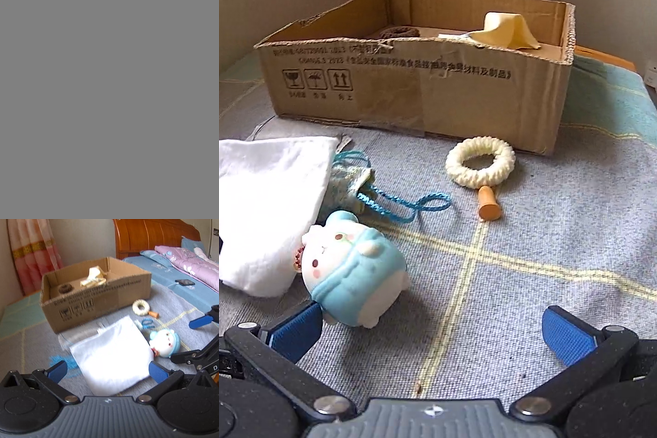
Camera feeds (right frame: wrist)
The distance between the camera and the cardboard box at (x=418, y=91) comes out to 23 centimetres.
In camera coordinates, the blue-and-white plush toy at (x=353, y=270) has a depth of 14 centimetres.
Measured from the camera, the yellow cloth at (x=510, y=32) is 34 centimetres away.
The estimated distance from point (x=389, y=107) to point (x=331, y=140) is 8 centimetres.
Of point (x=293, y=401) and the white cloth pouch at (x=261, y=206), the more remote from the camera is the white cloth pouch at (x=261, y=206).
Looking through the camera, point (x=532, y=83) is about 20 centimetres away.
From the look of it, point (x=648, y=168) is 23 centimetres from the camera.
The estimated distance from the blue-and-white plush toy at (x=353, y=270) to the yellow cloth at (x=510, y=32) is 32 centimetres.
